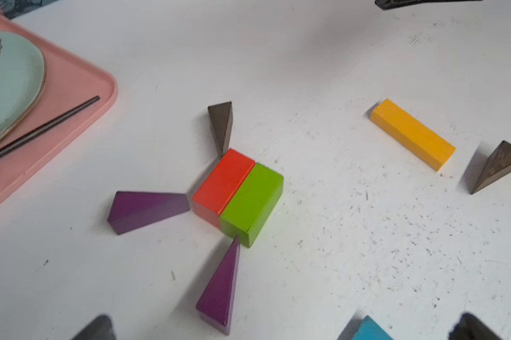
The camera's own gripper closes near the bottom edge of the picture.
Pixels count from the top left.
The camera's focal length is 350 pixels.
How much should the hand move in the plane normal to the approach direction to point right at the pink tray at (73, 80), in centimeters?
The sideways and vertical offset from the gripper's axis to the pink tray at (73, 80) is 24.2 centimeters to the left and 4.4 centimeters down.
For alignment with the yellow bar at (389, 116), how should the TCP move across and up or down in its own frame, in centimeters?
Move 11.9 centimeters to the right and 7.2 centimeters down.
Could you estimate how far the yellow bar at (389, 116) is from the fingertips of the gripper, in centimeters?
About 32.1 centimeters straight-line.
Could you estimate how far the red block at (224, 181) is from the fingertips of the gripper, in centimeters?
About 21.9 centimeters straight-line.
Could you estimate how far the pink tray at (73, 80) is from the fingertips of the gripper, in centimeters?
About 40.6 centimeters straight-line.
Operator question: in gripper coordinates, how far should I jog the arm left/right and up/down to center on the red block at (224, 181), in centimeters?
The in-plane displacement from the gripper axis to the red block at (224, 181) amounts to 5.1 centimeters to the left and 8.7 centimeters down.
